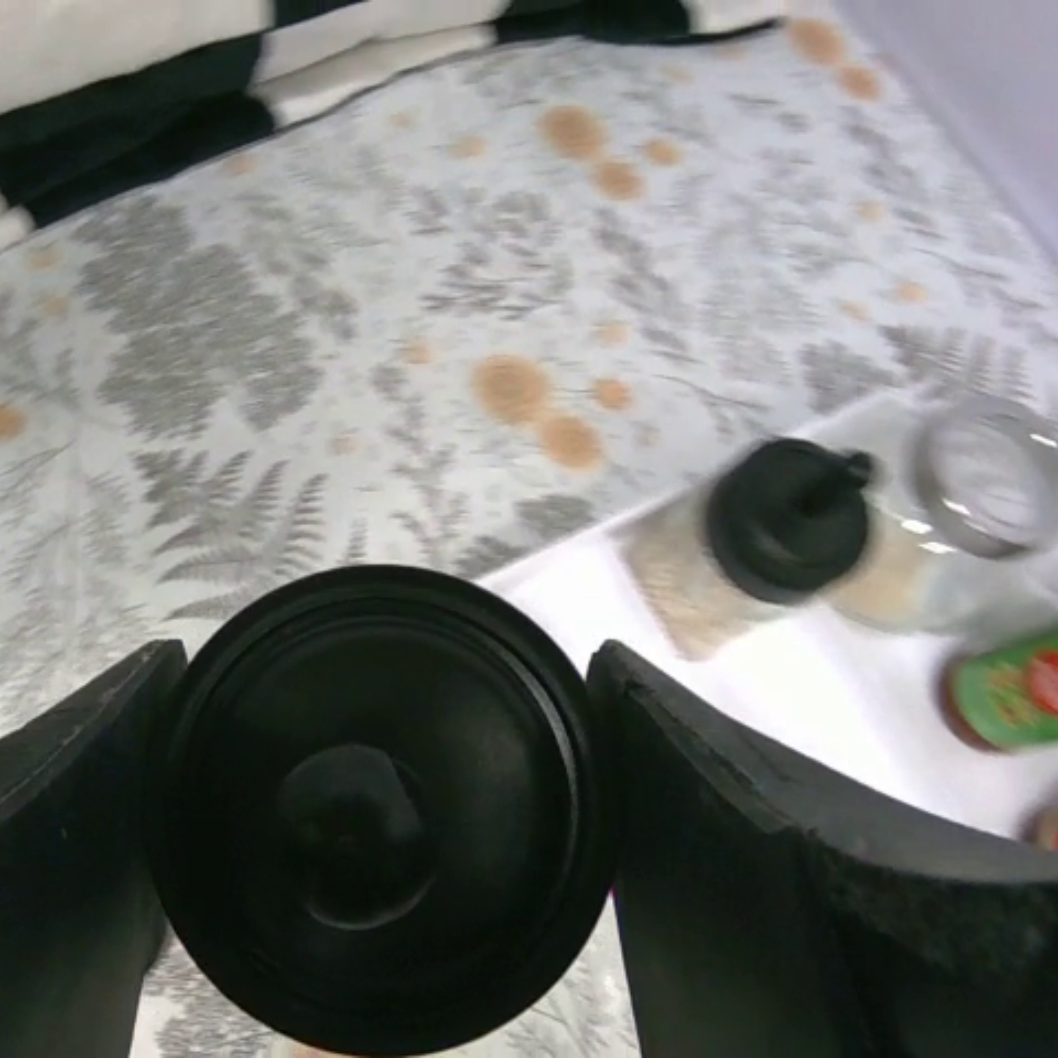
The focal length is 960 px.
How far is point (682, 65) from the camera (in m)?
0.59
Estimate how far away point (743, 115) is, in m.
0.58
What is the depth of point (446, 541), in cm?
45.6
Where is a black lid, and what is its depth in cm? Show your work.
Position in the image: (378, 805)
Edge pixels: (148, 810), (613, 810)
Size in pixels = 613 − 148 = 465 px
Physical size ≈ 5.8 cm
Distance from the camera = focal length × physical size ÷ size in pixels = 960 × 5.8 ÷ 465 = 12.0 cm
